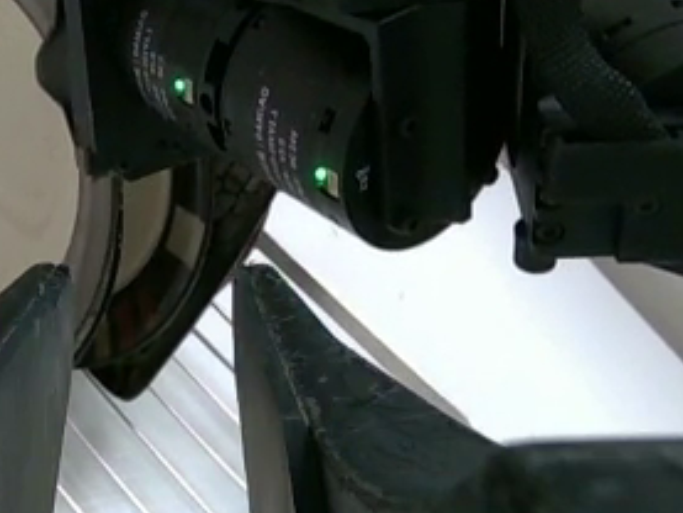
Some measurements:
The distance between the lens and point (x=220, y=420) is 23 in.
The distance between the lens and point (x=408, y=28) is 8 in.
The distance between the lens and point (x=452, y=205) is 9 in.
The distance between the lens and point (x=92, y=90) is 11 in.
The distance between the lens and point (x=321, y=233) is 31 in.
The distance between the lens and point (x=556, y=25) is 8 in.
